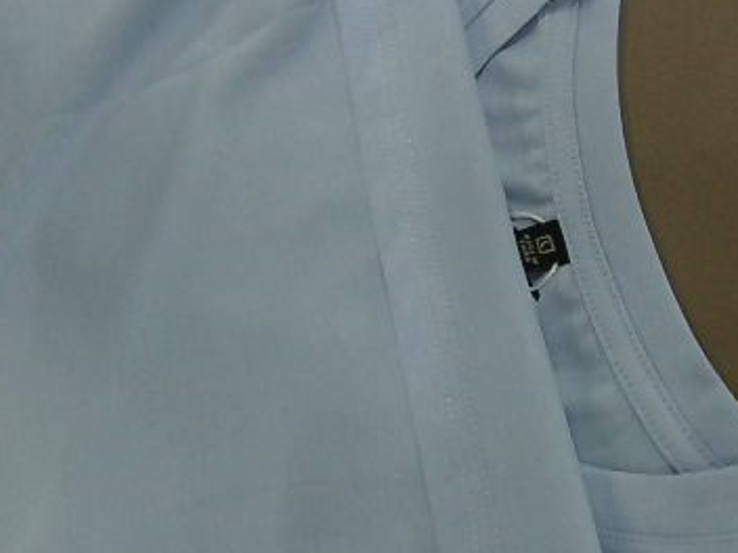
Let me know the depth of the spot at (600, 170).
Options: 20.5 cm | 29.3 cm
Answer:
29.3 cm
Which is the more faraway one, the spot at (495, 290) or the spot at (196, 258)?
Options: the spot at (495, 290) | the spot at (196, 258)
Answer:
the spot at (196, 258)
What distance is the spot at (720, 409) from the camera at?
Options: 25.7 cm | 13.8 cm
Answer:
25.7 cm
How far back from the lens is the spot at (581, 9)?
Options: 54.7 cm | 10.1 cm | 31.2 cm | 17.8 cm
Answer:
31.2 cm
how far away is the spot at (189, 3) from the camera in this shot
Options: 12.7 cm | 39.4 cm | 27.0 cm | 18.5 cm
Answer:
39.4 cm
In this photo, does the spot at (122, 61) lie less than 20 cm from the point the shot was taken from?
Options: Yes | No
Answer:
No
Say how far the spot at (495, 290) is from the spot at (189, 3).
Options: 27.1 cm | 18.8 cm
Answer:
18.8 cm
